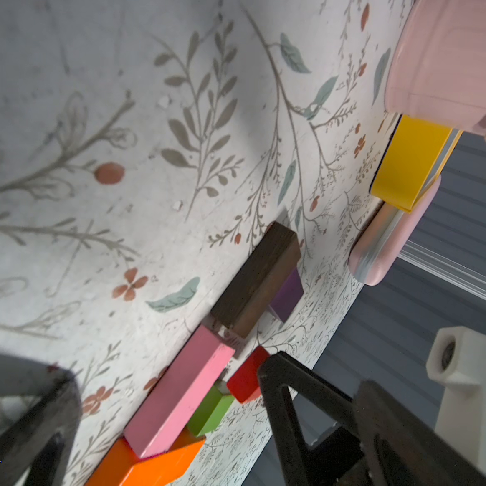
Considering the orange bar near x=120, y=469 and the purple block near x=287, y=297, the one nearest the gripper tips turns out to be the orange bar.
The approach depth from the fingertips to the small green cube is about 2 inches.
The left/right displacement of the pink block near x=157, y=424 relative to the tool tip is 1 inch left.
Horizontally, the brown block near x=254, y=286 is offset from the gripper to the right.
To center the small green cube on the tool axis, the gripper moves 0 inches left and 4 inches down.
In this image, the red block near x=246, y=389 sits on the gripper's right.
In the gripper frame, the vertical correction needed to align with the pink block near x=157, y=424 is 2 inches down.
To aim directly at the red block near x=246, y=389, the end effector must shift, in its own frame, down.
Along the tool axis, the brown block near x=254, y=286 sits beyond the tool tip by 2 inches.
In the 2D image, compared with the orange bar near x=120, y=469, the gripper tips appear higher.
